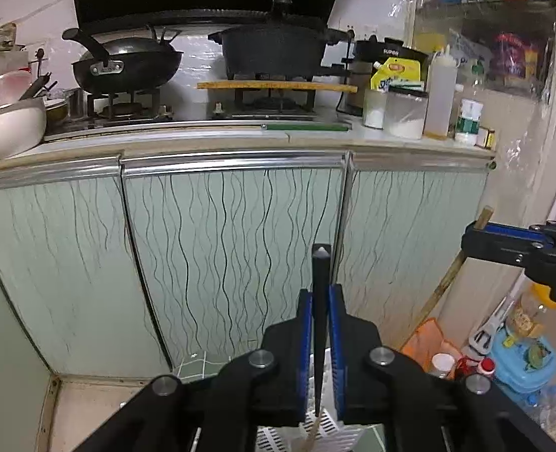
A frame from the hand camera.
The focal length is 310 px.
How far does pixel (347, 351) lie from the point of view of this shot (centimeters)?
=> The camera is 8.1 cm from pixel (347, 351).
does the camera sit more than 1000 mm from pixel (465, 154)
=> nope
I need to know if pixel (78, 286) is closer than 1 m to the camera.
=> yep
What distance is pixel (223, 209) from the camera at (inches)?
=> Roughly 23.8 in from the viewpoint.
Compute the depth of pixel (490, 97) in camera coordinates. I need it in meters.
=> Estimated at 0.638 m.
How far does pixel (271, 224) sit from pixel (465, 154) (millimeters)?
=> Estimated: 503 mm.
